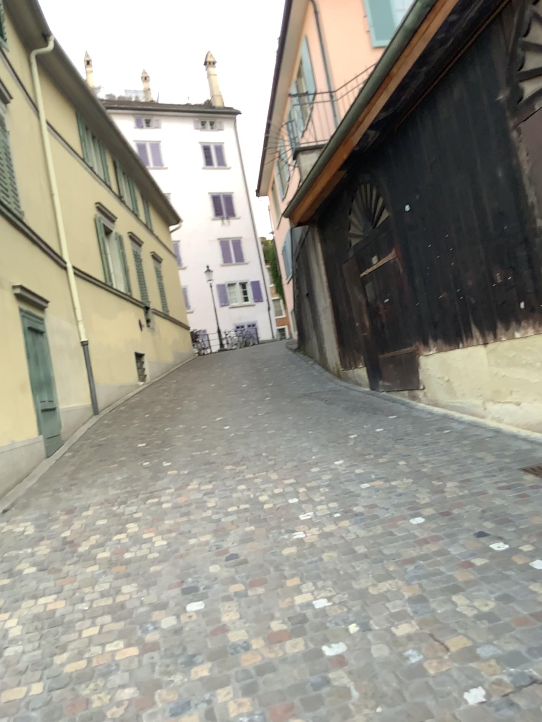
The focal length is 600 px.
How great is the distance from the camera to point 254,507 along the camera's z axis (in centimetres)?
458

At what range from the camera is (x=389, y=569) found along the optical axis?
3.24 meters

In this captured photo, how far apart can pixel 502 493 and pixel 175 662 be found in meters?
2.51

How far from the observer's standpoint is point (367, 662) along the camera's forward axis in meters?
2.44

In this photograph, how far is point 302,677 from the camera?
2.42 metres

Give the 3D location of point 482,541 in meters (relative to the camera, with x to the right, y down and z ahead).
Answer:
(1.19, 1.03, 3.39)

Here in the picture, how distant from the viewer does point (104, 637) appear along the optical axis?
296 cm

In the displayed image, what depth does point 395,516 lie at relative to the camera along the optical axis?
4.00 m

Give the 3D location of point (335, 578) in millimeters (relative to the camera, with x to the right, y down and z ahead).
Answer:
(344, 1183, 3238)

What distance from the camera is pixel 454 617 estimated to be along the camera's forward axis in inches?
105

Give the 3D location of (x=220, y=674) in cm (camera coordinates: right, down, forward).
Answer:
(-22, 132, 251)

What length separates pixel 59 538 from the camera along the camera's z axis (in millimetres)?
4547

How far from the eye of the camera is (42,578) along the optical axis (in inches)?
150

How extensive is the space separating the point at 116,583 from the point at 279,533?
1084 mm
